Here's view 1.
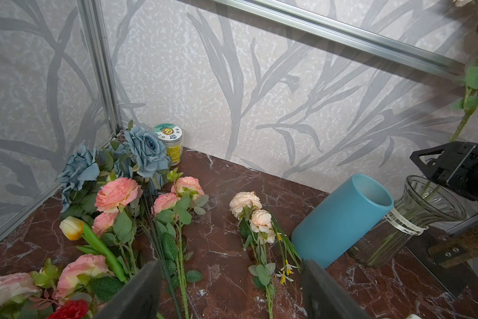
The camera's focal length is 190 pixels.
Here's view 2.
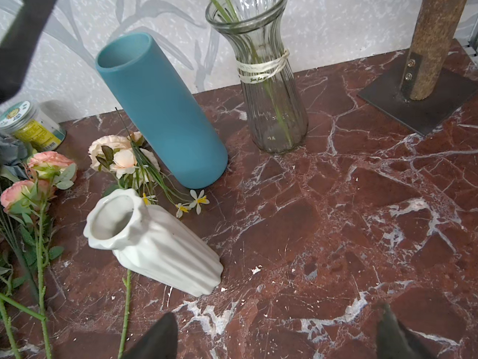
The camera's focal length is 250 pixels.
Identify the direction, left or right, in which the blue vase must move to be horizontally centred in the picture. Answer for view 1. left
